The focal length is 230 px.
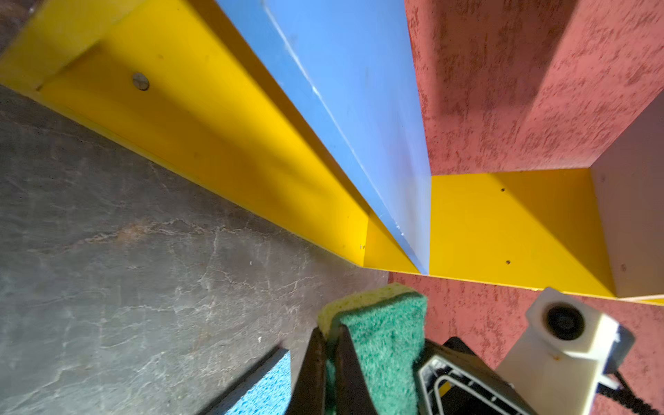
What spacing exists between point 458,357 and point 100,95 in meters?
0.245

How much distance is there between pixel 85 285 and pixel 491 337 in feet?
2.756

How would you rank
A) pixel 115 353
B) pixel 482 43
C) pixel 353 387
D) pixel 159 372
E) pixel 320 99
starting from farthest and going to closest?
pixel 482 43 → pixel 159 372 → pixel 115 353 → pixel 320 99 → pixel 353 387

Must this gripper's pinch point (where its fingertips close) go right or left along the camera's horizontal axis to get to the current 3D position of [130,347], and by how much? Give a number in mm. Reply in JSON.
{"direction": "left", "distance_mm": 128}

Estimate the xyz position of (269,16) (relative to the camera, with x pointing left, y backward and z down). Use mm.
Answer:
(16, -63, -47)

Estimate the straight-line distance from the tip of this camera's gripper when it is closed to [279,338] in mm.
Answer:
220

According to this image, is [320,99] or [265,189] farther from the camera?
[265,189]

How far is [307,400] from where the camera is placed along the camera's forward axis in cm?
6.1

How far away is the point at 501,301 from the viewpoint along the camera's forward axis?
0.666 meters

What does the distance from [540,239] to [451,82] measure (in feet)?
1.007

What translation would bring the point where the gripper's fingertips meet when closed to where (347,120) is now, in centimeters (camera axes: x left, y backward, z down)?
(-0.8, -1.1, -8.7)

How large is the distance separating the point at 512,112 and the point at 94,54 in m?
0.646

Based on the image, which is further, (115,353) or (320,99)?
(115,353)

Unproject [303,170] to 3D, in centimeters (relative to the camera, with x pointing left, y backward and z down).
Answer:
(3.5, -30.4, -4.3)

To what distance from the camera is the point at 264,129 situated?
0.238 meters

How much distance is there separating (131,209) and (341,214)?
298 millimetres

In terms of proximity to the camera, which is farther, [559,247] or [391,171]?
[559,247]

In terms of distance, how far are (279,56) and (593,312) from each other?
21.7 centimetres

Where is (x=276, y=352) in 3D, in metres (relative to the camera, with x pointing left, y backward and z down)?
(0.063, -0.274, 0.161)

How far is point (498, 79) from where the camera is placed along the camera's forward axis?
0.430 metres

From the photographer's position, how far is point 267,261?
26.4 centimetres

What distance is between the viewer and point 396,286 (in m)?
0.124

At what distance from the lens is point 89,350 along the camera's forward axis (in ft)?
0.438

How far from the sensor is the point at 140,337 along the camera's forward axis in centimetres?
15.6

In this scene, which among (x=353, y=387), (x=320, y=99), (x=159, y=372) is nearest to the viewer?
(x=353, y=387)

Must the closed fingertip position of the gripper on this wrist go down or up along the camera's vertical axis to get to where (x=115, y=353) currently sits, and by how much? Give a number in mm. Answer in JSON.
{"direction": "down", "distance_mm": 34}

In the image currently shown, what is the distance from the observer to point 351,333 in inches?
3.68
